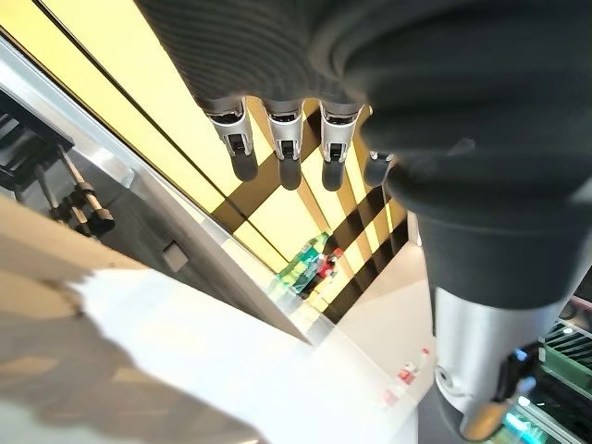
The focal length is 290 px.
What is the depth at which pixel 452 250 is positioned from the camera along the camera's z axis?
74 millimetres

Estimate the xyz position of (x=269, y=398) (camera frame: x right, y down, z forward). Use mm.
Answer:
(-19, 91, 165)

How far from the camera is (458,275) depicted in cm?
7.9

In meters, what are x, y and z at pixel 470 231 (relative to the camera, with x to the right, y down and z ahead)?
(0.038, -0.002, 0.066)

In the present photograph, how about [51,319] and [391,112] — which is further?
[51,319]

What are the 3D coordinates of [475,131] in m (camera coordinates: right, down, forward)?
(0.032, -0.020, 0.054)

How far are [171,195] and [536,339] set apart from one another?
47.0cm

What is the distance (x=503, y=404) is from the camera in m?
0.106

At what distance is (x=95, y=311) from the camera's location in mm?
106

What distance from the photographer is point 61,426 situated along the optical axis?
0.271 ft

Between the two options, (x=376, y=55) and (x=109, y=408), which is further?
(x=109, y=408)

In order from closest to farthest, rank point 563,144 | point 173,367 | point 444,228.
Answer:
point 563,144 → point 444,228 → point 173,367

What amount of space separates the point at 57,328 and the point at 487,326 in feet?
0.438

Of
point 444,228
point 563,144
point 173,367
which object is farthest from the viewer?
point 173,367

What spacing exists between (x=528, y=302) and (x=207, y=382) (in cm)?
12.6

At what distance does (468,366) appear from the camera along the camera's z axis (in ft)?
0.329

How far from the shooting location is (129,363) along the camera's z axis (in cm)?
10.7

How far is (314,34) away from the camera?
5.8 cm

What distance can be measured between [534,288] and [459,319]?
0.025 meters

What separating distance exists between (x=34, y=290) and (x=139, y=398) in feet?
0.167

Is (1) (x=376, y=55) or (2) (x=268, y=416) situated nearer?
(1) (x=376, y=55)

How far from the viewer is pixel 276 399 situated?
17.0cm
